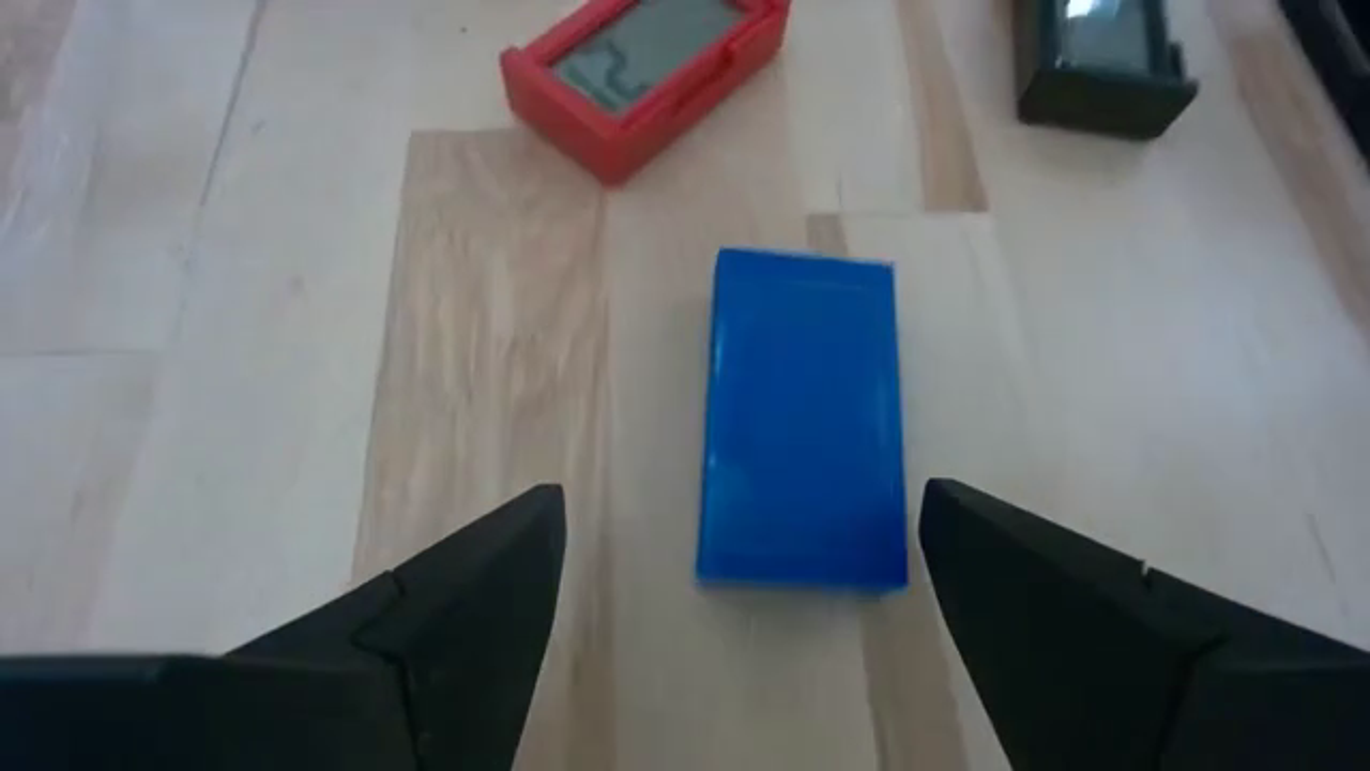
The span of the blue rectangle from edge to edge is 35 millimeters.
